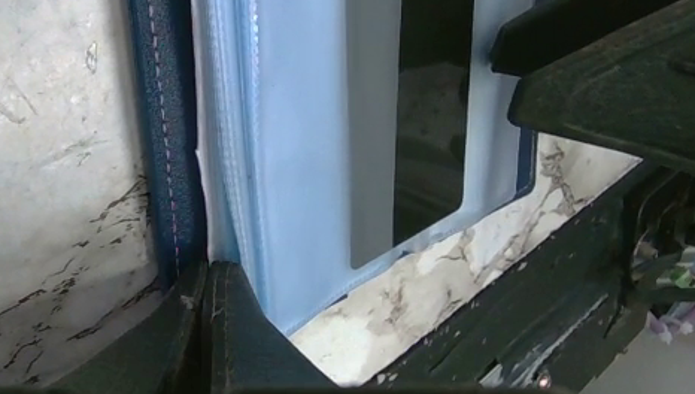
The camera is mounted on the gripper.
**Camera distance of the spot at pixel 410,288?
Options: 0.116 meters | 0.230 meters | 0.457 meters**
0.230 meters

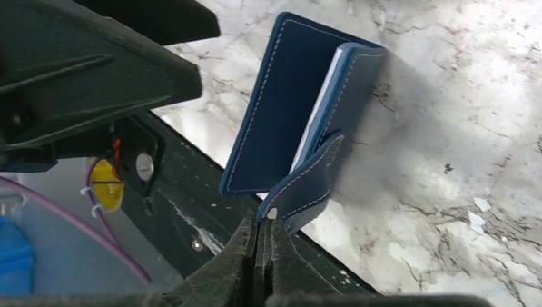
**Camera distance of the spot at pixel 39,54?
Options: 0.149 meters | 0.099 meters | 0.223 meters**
0.149 meters

